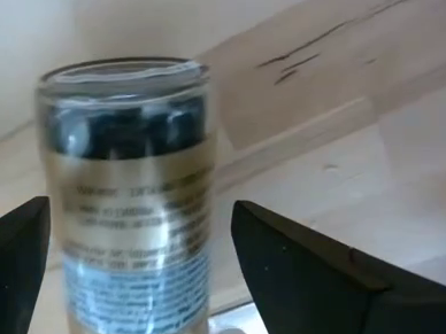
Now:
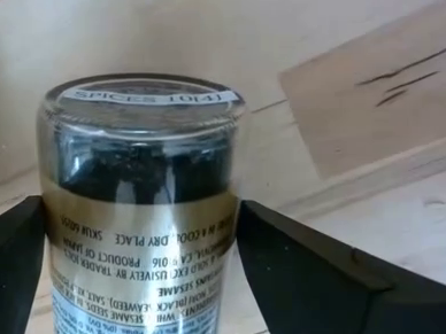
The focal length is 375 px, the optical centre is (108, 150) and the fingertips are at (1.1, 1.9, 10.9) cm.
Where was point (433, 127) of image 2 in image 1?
[321, 101]
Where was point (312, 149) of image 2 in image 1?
[226, 125]
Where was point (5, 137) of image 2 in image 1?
out of view
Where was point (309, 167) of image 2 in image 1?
[225, 140]
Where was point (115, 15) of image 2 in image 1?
[56, 7]
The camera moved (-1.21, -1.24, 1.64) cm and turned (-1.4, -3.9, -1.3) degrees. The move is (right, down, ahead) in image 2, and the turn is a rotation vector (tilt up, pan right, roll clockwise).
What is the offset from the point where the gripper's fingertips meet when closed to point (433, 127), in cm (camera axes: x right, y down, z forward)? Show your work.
Same point in image 1: (321, 101)
Lens distortion: small
Corrected for the turn = (321, 101) rotated by (1.4, 3.9, 1.3) degrees = (358, 95)
Parallax in x = 358 − 433 = -75 px
Pixels from centre = 358 − 108 = 250 px
Depth = (focal length × move right − pixels from centre × move ahead) ÷ parallax = (375 × (-1.21) − 250 × 1.64) ÷ (-75) = (-453.75 − 410) ÷ (-75) = -863.75 ÷ (-75) = 11.5 cm
Right of the camera = (x − centre x) × depth ÷ focal length = (433 − 108) × 11.5 ÷ 375 = 10.0 cm
Down from the camera = (y − centre y) × depth ÷ focal length = (127 − 150) × 11.5 ÷ 375 = -0.7 cm
Offset = (right, down, depth) − fingertips = (10.0, -0.7, 11.5) − (1.1, 1.9, 10.9) = (8.9, -2.6, 0.6) cm
Would closing now pinch that exact spot? no
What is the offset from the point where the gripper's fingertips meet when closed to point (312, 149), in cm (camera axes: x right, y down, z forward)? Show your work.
Same point in image 1: (226, 125)
Lens distortion: small
Corrected for the turn = (226, 125) rotated by (1.4, 3.9, 1.3) degrees = (256, 118)
Parallax in x = 256 − 312 = -56 px
Pixels from centre = 256 − 108 = 148 px
Depth = (focal length × move right − pixels from centre × move ahead) ÷ parallax = (375 × (-1.21) − 148 × 1.64) ÷ (-56) = (-453.75 − 242.72) ÷ (-56) = -696.47 ÷ (-56) = 12.4 cm
Right of the camera = (x − centre x) × depth ÷ focal length = (312 − 108) × 12.4 ÷ 375 = 6.7 cm
Down from the camera = (y − centre y) × depth ÷ focal length = (149 − 150) × 12.4 ÷ 375 = 0.0 cm
Offset = (right, down, depth) − fingertips = (6.7, 0.0, 12.4) − (1.1, 1.9, 10.9) = (5.6, -1.9, 1.5) cm
Would closing now pinch that exact spot? no
